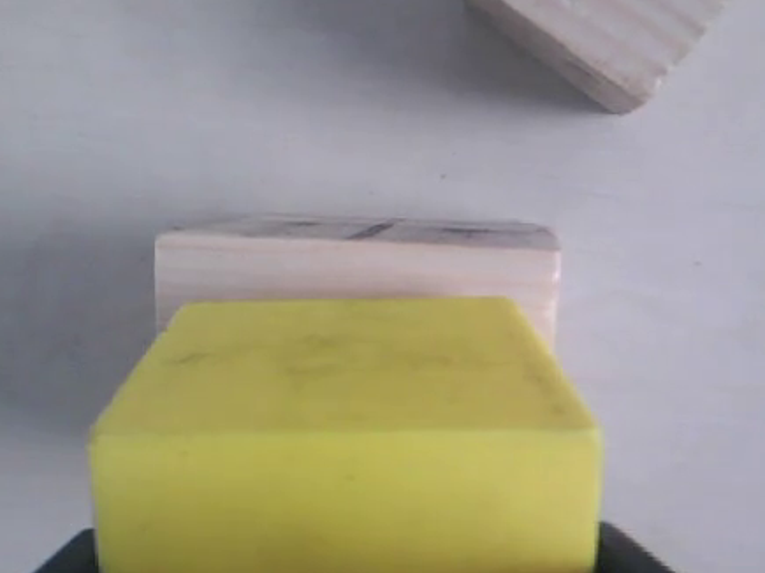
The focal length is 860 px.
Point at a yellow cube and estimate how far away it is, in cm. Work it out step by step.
Position in the image: (347, 489)
Opposite edges: (101, 551), (595, 551)
Span in pixels = 595 - 101 = 494 px
True span ~ 5.5 cm
Distance from the camera = focal length * true span / span in pixels = 860 * 5.5 / 494 = 9.6 cm
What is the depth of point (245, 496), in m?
0.10
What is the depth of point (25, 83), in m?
0.26
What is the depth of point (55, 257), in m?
0.27
